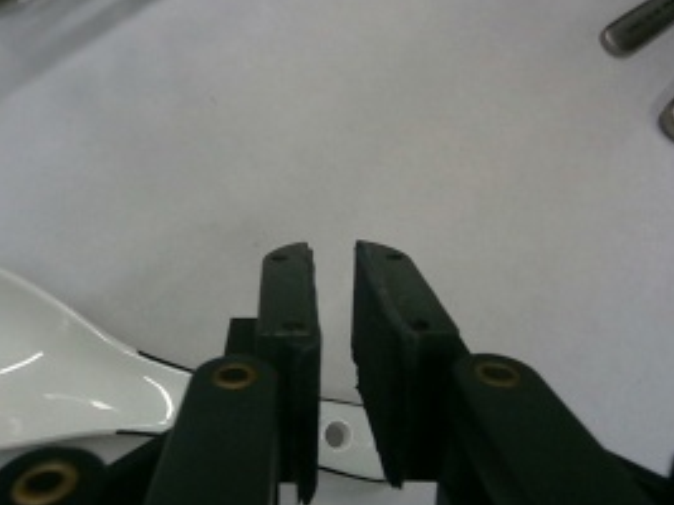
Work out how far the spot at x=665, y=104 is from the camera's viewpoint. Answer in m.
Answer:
0.205 m
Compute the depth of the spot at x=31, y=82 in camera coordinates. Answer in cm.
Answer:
15.1 cm
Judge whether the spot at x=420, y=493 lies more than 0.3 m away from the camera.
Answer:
Nope
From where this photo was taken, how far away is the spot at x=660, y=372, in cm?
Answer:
17.0 cm
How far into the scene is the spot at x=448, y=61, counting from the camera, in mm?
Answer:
189 mm
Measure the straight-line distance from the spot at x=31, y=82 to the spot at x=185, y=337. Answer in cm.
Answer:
8.8 cm
